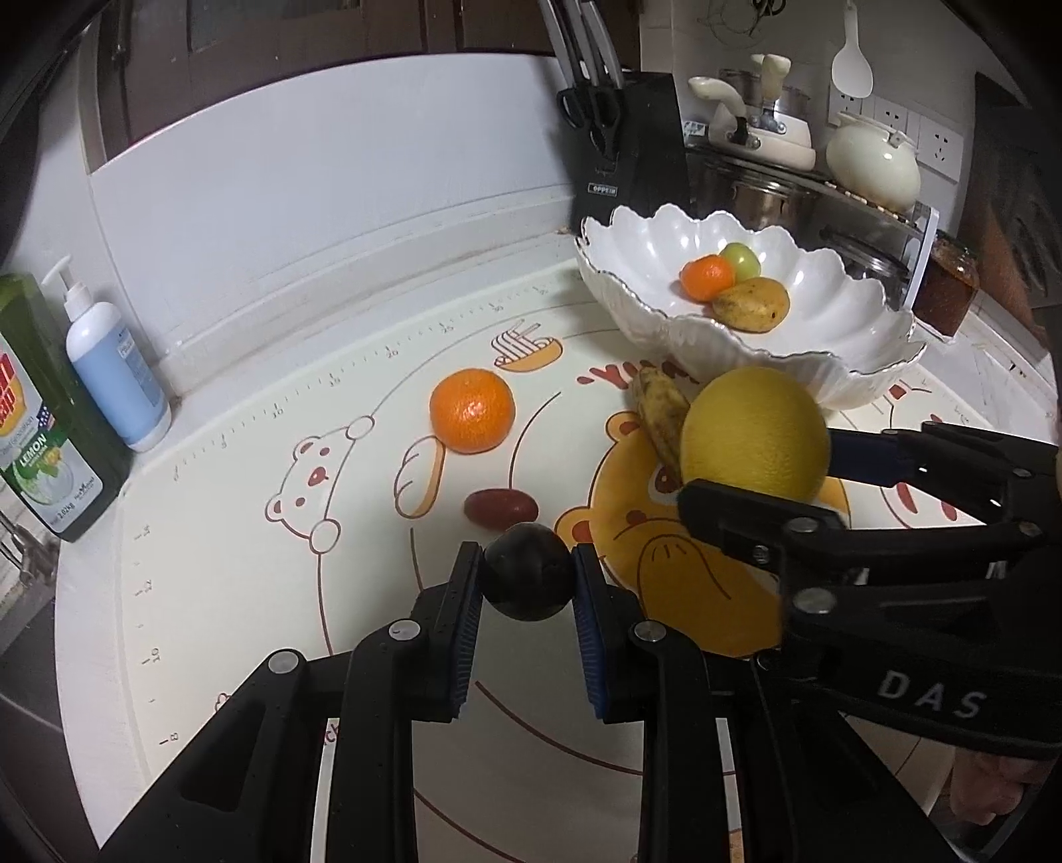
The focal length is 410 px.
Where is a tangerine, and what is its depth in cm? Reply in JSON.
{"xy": [473, 409], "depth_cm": 20.1}
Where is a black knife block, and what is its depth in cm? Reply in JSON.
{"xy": [647, 175], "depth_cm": 37.3}
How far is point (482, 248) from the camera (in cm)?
43.0
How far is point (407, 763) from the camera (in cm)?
4.8
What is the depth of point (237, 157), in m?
0.214
